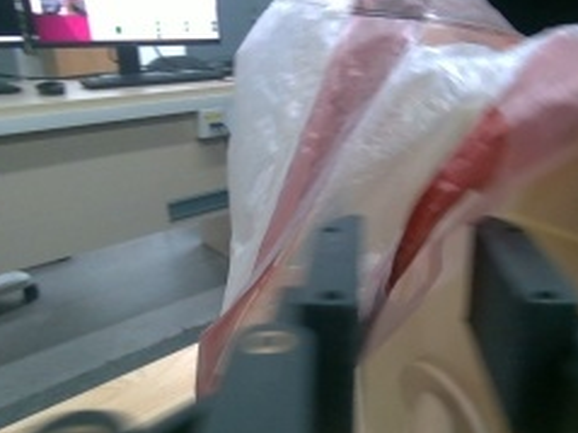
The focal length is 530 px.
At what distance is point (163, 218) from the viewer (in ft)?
5.378

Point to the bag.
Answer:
(334, 95)

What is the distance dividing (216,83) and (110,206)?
505 mm

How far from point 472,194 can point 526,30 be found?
1.373 m

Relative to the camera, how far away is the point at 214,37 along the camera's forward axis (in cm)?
193.4

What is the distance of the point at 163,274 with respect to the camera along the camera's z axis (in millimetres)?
2073

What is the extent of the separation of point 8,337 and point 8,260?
427 millimetres

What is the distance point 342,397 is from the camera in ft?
0.274

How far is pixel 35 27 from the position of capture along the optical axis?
1.651 metres

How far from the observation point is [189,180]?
1.653m

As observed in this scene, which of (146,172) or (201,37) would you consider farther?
(201,37)

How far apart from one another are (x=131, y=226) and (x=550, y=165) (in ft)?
5.121

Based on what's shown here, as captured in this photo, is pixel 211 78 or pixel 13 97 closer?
pixel 13 97

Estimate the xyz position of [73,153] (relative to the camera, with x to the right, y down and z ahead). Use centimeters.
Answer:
(-54.5, -16.1, 144.4)

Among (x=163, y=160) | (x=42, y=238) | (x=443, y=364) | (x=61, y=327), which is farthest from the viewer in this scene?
(x=61, y=327)

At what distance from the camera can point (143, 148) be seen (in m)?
1.542

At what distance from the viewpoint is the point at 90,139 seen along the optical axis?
1456 millimetres

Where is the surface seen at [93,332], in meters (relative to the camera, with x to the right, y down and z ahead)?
(-0.599, 0.362, 1.720)
